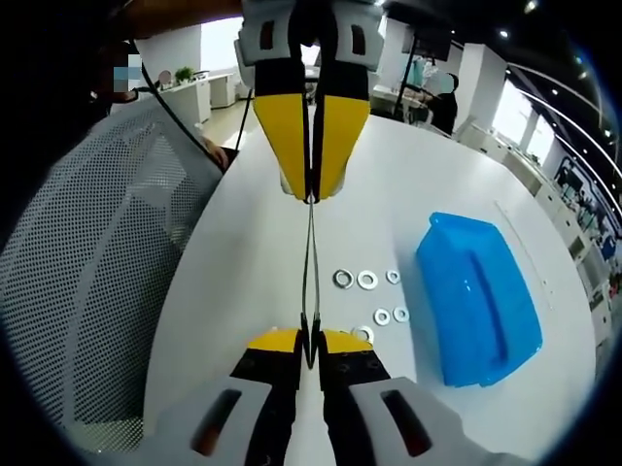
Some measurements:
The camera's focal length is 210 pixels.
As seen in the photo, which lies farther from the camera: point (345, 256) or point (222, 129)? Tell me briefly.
Of point (345, 256) and point (222, 129), the more remote from the camera is point (222, 129).
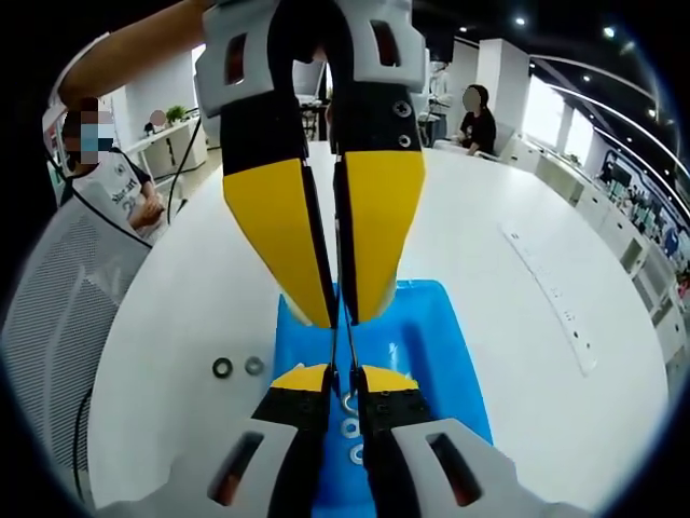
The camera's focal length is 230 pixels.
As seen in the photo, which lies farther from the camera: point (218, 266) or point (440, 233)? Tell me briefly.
Of point (218, 266) and point (440, 233), the more remote from the camera is point (440, 233).
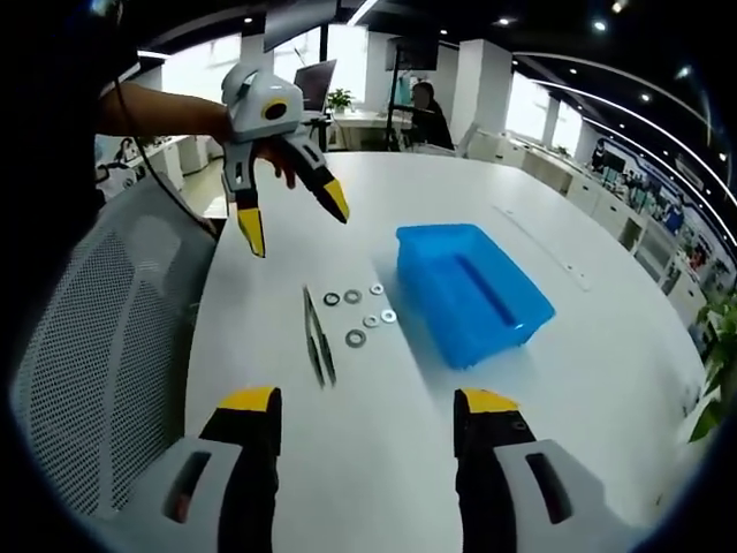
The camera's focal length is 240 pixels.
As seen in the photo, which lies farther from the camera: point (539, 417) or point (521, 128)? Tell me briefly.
Of point (539, 417) and point (521, 128), the more remote from the camera is point (521, 128).
